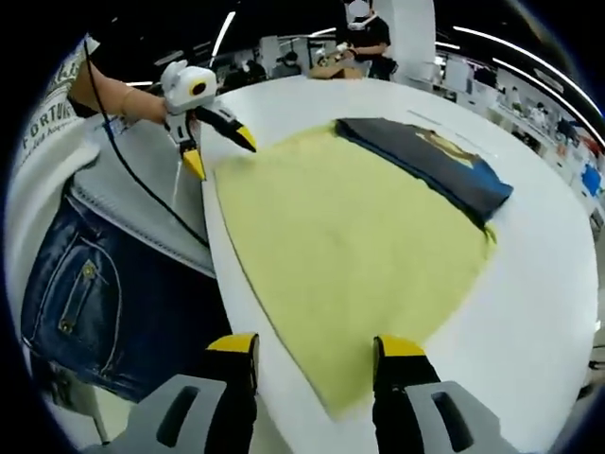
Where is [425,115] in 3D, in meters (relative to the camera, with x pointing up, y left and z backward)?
(0.373, -0.333, -0.433)

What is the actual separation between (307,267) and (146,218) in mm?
153

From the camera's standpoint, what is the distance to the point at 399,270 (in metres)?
0.158

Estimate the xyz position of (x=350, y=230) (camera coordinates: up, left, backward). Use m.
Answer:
(0.012, -0.036, -0.188)

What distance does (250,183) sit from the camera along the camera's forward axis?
0.830 feet

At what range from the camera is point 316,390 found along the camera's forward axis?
108mm

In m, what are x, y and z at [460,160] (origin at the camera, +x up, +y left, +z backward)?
(0.146, -0.262, -0.261)

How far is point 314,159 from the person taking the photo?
276 millimetres

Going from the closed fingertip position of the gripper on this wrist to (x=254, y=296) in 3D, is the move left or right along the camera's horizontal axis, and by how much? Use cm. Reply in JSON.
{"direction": "left", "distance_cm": 5.9}

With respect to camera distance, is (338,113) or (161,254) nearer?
(161,254)

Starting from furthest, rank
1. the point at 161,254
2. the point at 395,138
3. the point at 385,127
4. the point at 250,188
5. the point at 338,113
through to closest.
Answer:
the point at 338,113, the point at 385,127, the point at 395,138, the point at 250,188, the point at 161,254

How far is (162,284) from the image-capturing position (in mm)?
141

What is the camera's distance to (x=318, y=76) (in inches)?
39.96

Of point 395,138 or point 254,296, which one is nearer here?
point 254,296

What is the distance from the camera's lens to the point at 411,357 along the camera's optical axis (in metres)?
0.077

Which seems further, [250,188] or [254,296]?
[250,188]

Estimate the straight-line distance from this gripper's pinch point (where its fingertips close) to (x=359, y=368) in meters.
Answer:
0.039

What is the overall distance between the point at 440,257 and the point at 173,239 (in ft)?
0.833

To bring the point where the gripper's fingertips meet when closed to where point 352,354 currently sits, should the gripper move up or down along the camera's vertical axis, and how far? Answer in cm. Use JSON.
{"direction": "down", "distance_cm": 2.2}

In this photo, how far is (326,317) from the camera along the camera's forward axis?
5.52 inches

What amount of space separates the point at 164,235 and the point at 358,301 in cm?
18.0

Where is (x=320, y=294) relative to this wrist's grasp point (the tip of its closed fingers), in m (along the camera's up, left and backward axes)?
(0.015, 0.005, -0.024)

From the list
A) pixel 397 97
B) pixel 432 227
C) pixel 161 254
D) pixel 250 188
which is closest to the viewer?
pixel 161 254

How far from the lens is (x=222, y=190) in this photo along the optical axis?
0.826 ft

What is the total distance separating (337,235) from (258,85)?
1627 millimetres

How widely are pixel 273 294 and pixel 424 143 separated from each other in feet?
1.174

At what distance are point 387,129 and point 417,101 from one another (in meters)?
0.481
